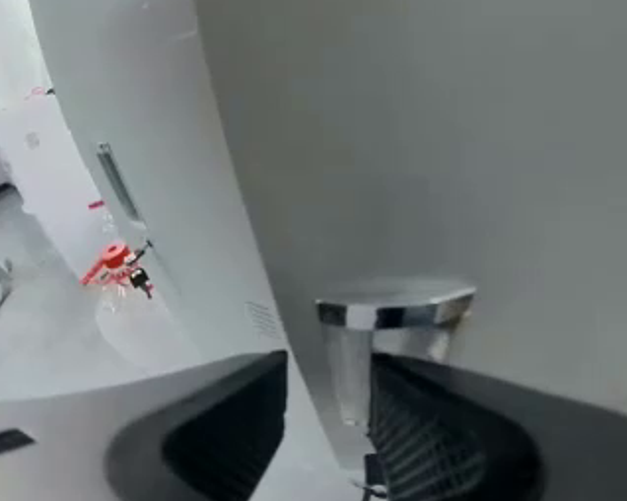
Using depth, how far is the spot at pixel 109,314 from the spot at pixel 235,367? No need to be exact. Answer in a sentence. The spot at pixel 109,314 and the spot at pixel 235,367 are 78 cm apart.
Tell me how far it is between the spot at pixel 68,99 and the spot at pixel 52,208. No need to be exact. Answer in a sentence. A straight line from the spot at pixel 68,99 to the spot at pixel 52,208 would be 114 cm long.
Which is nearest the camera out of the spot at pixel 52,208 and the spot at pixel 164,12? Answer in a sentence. Between the spot at pixel 164,12 and the spot at pixel 52,208, the nearer to the camera turns out to be the spot at pixel 164,12.
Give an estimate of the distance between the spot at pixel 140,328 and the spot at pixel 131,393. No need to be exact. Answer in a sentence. The distance of the spot at pixel 140,328 from the spot at pixel 131,393 is about 70 cm.
